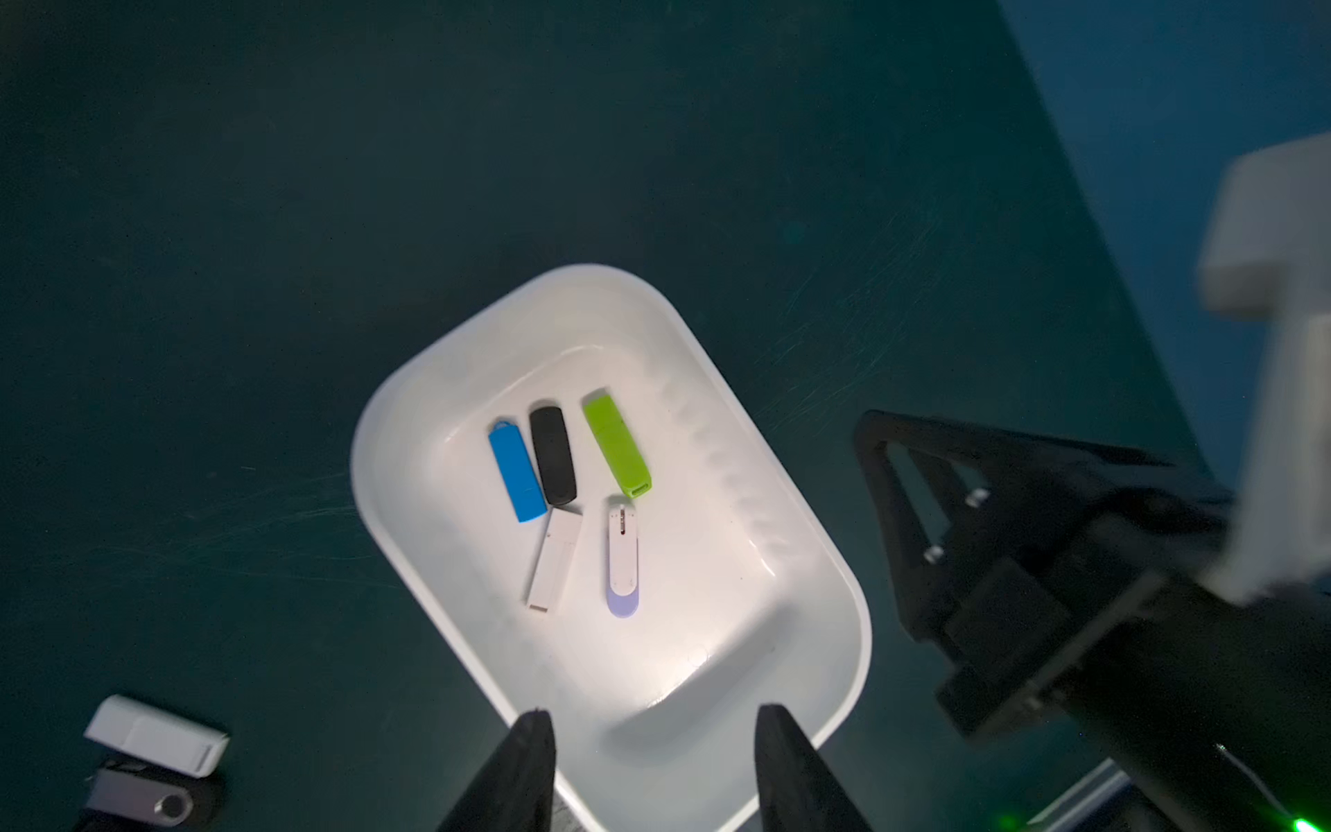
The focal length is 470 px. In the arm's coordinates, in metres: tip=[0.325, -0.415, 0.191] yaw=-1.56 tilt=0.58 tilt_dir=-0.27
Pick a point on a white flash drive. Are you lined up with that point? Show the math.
White flash drive: pixel (621, 570)
Where the gripper would land: (606, 556)
Error right in the picture ≈ 0.008 m
Error up in the picture ≈ -0.007 m
Picture right, in the arm's axes = (cos(yaw), sin(yaw)) = (cos(-1.56), sin(-1.56)) = (0.011, -1.000)
Picture up, in the arm's axes = (-sin(yaw), cos(yaw)) = (1.000, 0.011)
Move = error right × picture right + error up × picture up = 0.008 × (0.011, -1.000) + (-0.007) × (1.000, 0.011) = (-0.007, -0.008) m
Target = tip + move = (0.325, -0.415) + (-0.007, -0.008) = (0.318, -0.423) m
Length of the move = √((-0.007)² + (-0.008)²) = 0.011 m
Lined up (within 0.02 m)? 0.011 < 0.02, so yes
